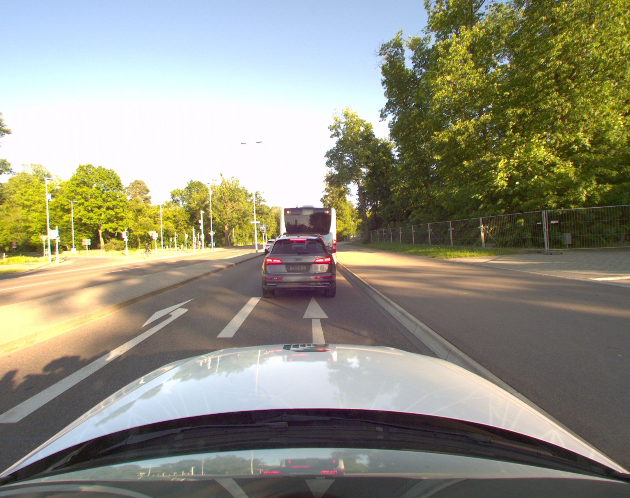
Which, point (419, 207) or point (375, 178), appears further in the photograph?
point (375, 178)

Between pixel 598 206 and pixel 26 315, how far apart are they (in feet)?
72.6

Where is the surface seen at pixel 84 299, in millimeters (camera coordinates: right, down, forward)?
(-5689, 1214, 6732)

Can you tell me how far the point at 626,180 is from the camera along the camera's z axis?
600 inches

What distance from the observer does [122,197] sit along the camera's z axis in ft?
223

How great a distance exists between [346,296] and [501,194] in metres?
14.7

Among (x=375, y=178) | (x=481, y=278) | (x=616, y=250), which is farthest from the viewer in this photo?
(x=375, y=178)

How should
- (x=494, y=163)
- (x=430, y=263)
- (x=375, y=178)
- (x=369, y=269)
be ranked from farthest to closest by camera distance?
1. (x=375, y=178)
2. (x=494, y=163)
3. (x=430, y=263)
4. (x=369, y=269)

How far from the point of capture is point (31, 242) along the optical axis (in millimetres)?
64761

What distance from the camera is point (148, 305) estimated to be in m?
6.60

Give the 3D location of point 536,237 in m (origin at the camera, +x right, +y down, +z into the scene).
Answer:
(12.25, -0.68, 16.24)

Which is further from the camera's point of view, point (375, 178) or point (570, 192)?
point (375, 178)

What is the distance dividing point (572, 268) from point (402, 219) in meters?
33.1

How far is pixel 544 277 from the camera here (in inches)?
305

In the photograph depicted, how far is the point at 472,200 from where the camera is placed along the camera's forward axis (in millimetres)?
18930

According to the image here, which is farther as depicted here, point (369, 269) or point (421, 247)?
point (421, 247)

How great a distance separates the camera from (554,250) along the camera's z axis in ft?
47.3

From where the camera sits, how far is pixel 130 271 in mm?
14635

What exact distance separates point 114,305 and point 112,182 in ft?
247

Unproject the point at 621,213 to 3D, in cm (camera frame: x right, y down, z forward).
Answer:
(1747, -202, 1690)

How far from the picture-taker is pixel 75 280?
11.2 m

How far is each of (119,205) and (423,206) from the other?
70.3 meters

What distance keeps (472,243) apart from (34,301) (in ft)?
74.8
